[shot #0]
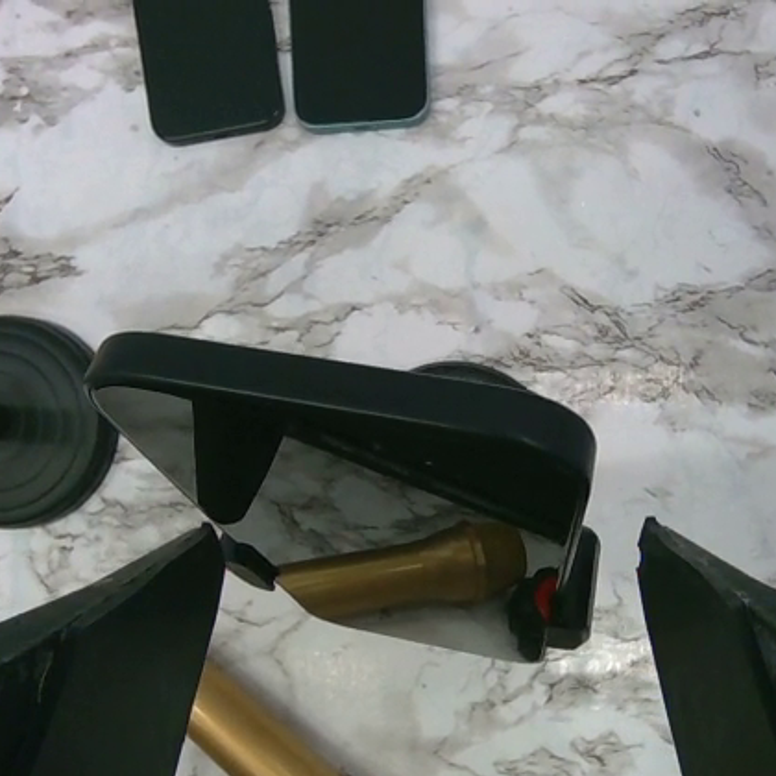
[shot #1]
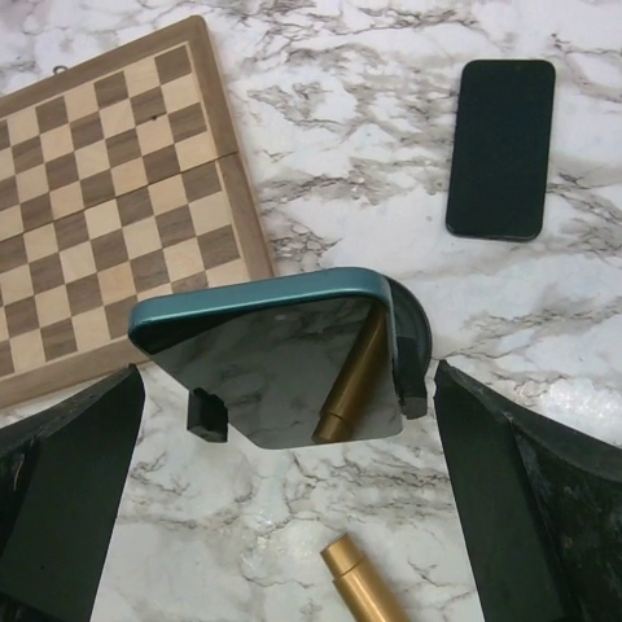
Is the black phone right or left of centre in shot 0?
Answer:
Left
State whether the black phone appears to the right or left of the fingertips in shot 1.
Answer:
Right
